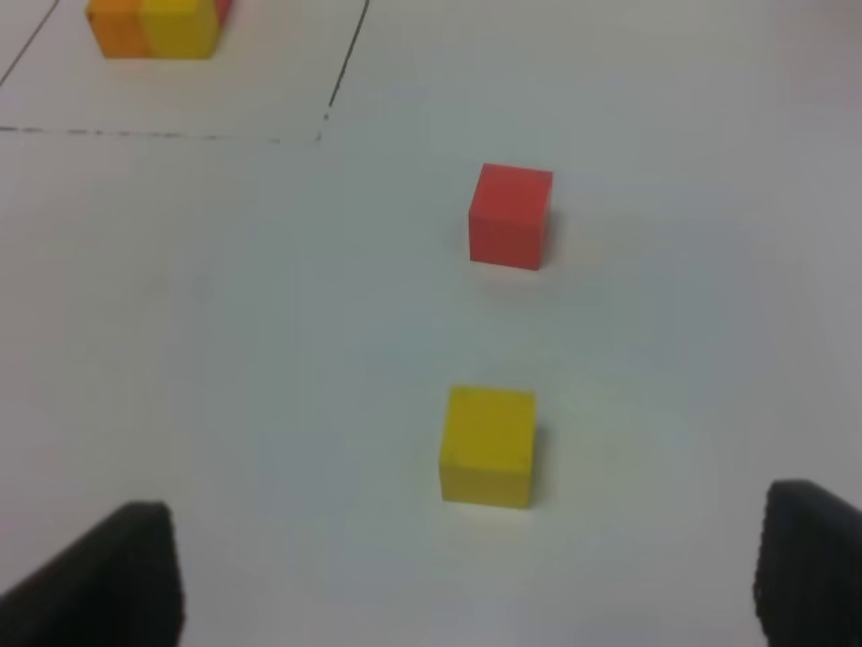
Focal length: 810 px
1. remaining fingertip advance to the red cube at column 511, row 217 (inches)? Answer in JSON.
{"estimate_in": 12.3}
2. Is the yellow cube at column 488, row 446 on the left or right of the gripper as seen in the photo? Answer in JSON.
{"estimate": "right"}
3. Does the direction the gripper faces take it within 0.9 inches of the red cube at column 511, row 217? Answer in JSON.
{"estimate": false}
